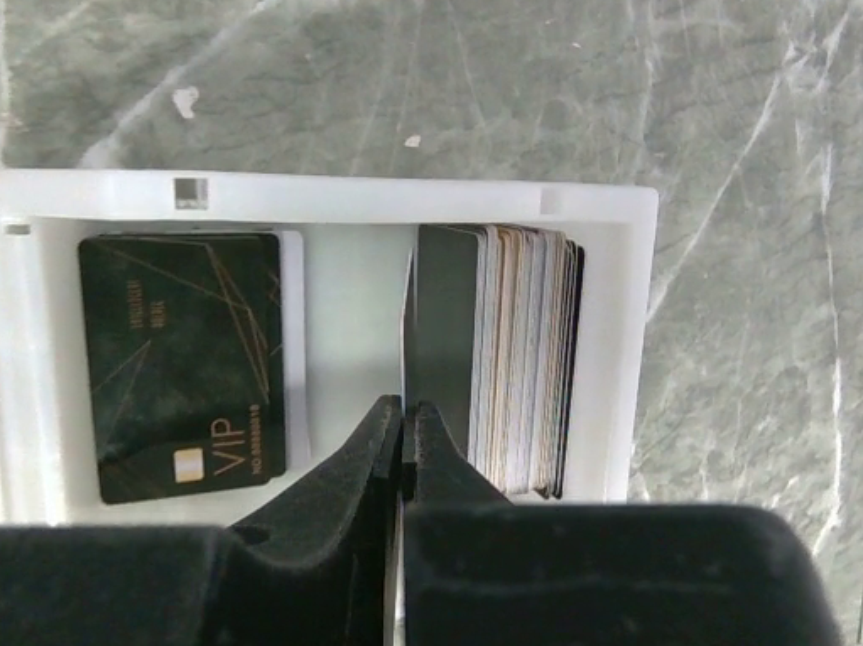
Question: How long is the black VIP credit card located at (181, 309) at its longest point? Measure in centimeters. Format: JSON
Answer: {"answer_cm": 8.6}

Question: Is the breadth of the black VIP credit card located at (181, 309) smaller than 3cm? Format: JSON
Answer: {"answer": false}

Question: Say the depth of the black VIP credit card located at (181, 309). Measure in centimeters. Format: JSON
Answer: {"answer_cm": 20.9}

